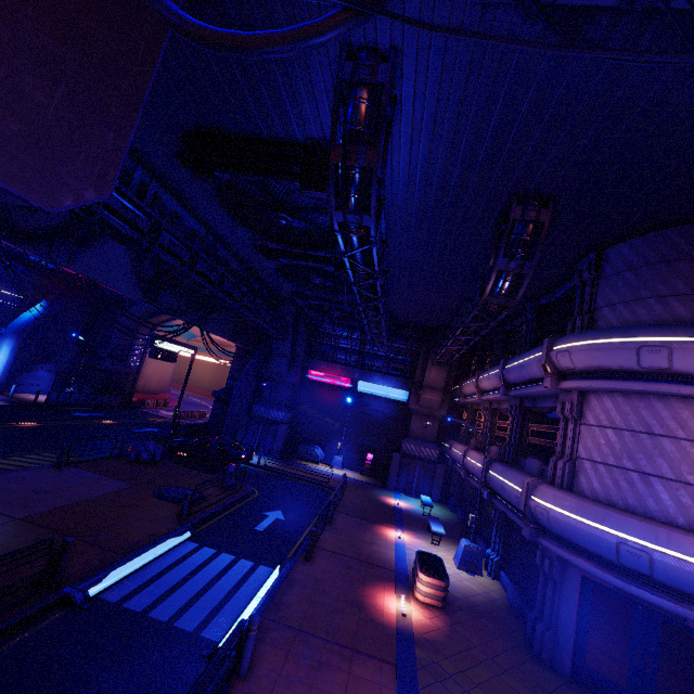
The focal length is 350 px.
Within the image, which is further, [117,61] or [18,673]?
[18,673]

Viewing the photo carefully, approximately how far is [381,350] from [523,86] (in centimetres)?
2408

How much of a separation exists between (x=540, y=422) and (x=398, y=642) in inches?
372

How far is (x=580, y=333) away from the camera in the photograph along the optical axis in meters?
10.3

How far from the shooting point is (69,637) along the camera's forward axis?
7.15 meters

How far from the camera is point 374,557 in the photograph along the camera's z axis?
45.5 ft

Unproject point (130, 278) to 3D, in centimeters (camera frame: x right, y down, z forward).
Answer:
(-1045, -333, 1677)

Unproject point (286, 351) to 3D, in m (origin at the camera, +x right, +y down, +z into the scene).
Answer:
(-5.07, 0.41, 29.22)

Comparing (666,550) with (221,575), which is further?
(221,575)

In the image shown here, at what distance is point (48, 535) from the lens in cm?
1021

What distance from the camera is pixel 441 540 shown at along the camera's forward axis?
1778 centimetres

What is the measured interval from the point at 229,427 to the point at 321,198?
76.4 ft

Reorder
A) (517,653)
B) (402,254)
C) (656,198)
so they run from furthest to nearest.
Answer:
(402,254), (517,653), (656,198)

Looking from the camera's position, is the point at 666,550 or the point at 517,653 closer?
the point at 666,550

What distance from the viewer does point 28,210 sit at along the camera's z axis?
11984 millimetres

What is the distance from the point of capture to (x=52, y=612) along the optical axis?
25.2 ft

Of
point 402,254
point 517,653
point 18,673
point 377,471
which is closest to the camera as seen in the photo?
point 18,673

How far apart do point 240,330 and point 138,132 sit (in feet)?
59.1

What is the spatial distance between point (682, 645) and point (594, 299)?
893 centimetres

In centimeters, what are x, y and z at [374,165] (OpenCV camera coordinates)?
(59, -387, 739)

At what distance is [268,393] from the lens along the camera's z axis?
29891mm

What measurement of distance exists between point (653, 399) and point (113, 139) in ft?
42.6

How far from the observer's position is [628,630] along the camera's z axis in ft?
28.3
